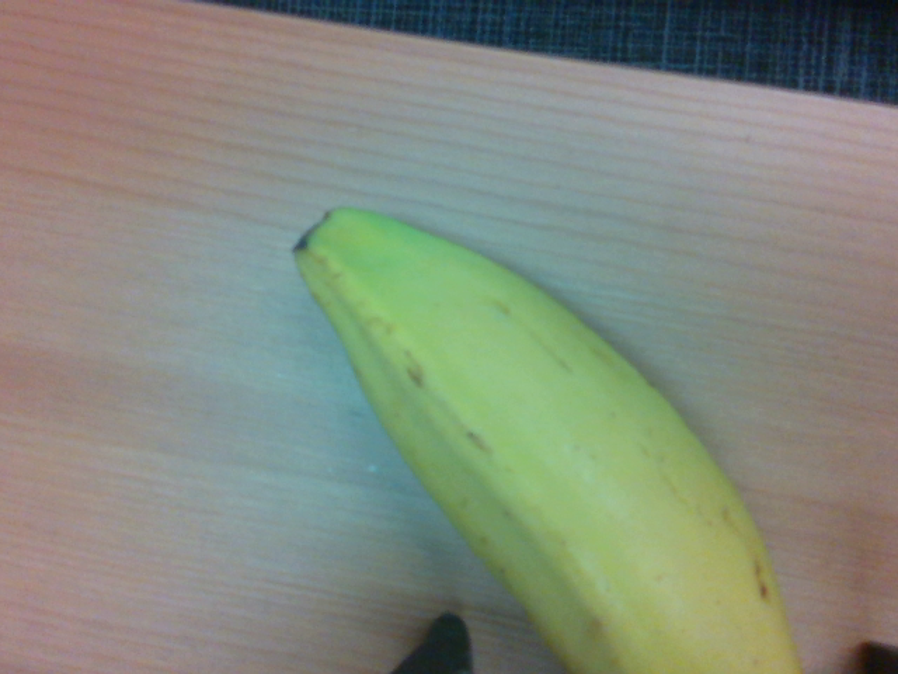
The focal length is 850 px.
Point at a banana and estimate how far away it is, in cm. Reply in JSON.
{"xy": [547, 464], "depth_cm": 11.1}
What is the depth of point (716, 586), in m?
0.110
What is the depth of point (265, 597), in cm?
14.8
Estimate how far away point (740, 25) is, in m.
0.533
